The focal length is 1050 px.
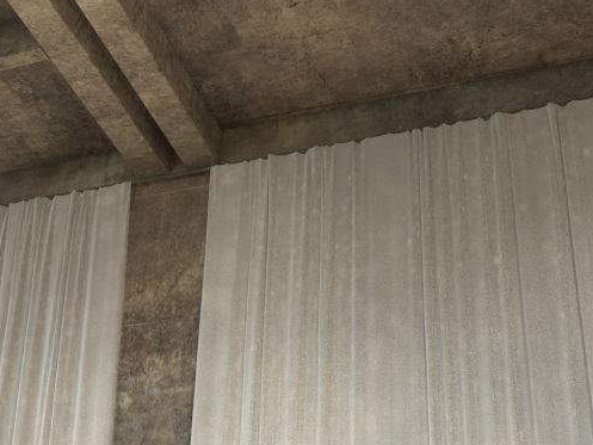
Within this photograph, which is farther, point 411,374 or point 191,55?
point 191,55

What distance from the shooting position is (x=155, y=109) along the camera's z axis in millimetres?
12367

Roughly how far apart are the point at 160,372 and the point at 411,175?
3626 mm

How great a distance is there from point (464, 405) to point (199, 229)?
410cm

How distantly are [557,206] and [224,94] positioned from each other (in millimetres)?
4198

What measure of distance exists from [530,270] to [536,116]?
196 cm

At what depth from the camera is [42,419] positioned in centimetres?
1185

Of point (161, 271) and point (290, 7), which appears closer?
point (290, 7)

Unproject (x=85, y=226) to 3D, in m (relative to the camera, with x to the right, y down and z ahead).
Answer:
(-2.68, 0.04, 13.19)

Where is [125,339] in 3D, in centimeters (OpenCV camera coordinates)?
(-203, 139, 1230)

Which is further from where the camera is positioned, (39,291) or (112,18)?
(39,291)

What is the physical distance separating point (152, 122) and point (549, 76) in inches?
186

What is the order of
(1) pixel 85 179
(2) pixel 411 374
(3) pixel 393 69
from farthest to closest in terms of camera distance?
(1) pixel 85 179 → (3) pixel 393 69 → (2) pixel 411 374

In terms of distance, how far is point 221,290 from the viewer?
1208 centimetres

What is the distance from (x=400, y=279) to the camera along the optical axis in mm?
11452

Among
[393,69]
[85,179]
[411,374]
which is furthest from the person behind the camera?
[85,179]

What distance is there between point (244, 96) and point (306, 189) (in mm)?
1497

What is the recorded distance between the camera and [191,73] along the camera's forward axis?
1267cm

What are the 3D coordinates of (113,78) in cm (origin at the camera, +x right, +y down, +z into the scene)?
(-212, -166, 1221)

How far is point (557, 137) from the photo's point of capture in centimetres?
1182

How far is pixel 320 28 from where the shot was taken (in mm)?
12034

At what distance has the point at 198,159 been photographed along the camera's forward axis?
43.3 feet

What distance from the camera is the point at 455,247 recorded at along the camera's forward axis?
37.6 ft
